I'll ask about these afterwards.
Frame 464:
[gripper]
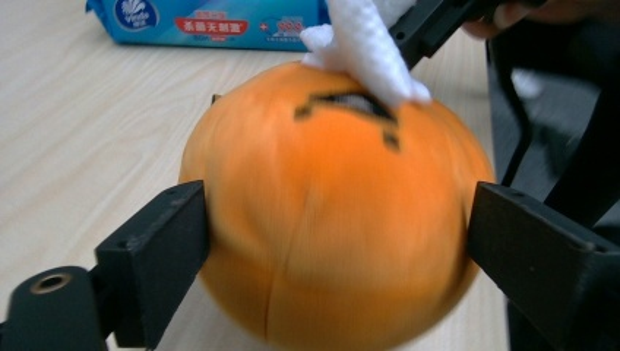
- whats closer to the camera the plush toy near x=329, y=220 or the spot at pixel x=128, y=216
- the plush toy near x=329, y=220
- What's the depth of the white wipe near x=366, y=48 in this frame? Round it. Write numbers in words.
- ten centimetres
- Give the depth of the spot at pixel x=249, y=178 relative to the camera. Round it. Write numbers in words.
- eight centimetres
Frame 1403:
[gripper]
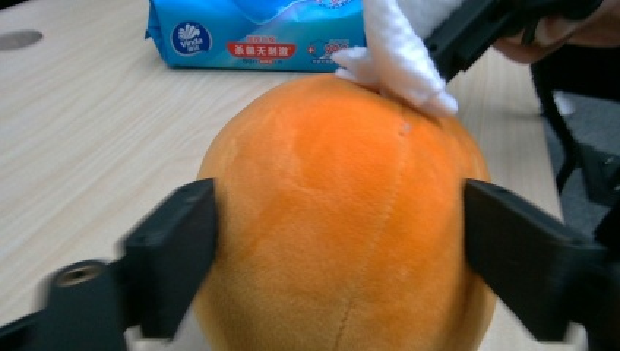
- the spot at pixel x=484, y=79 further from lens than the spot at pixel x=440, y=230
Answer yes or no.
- yes
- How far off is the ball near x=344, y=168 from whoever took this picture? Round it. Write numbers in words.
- eight centimetres
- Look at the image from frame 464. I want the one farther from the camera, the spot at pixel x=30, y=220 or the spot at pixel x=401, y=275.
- the spot at pixel x=30, y=220
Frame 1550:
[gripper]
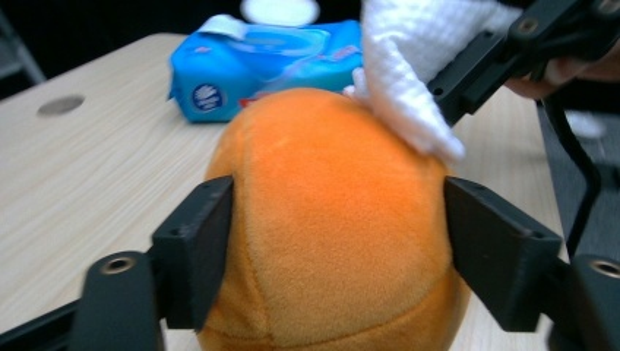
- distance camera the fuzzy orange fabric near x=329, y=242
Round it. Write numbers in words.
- eight centimetres
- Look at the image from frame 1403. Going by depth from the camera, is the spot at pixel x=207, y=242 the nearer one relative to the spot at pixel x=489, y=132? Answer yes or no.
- yes
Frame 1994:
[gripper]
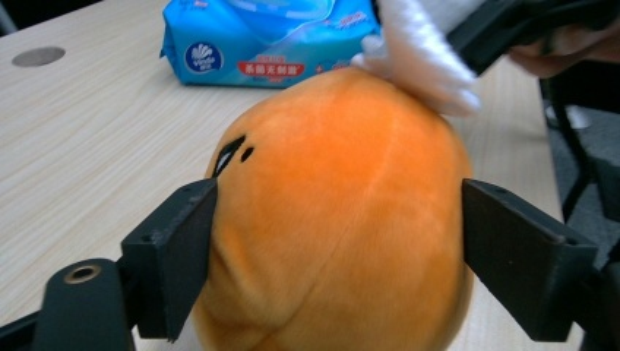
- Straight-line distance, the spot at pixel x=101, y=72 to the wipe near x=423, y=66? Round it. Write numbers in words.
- thirty-five centimetres
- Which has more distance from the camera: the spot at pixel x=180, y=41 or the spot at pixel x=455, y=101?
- the spot at pixel x=180, y=41
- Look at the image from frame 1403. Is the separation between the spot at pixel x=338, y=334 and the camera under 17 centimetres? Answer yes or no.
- yes
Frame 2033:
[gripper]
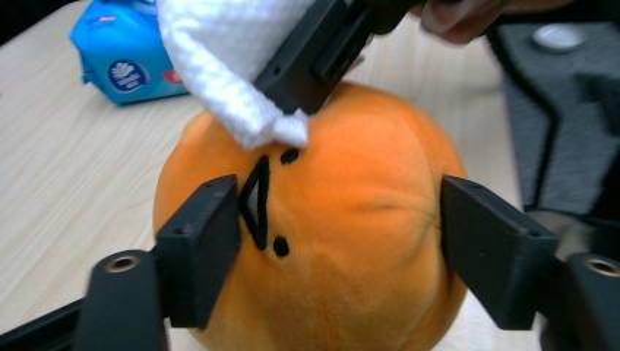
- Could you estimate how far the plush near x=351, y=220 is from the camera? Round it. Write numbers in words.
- nine centimetres
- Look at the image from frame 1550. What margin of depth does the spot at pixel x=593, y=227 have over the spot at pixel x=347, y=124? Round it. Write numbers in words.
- eighty-seven centimetres
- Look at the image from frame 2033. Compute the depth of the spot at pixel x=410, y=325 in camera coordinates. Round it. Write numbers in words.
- nine centimetres
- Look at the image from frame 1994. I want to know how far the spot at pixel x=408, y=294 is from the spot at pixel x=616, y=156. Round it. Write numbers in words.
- one hundred sixty-three centimetres
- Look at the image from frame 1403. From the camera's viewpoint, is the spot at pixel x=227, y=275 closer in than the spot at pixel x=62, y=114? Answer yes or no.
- yes
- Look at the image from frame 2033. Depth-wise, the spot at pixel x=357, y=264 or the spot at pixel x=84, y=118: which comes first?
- the spot at pixel x=357, y=264
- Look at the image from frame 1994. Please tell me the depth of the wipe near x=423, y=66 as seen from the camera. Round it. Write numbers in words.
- nine centimetres
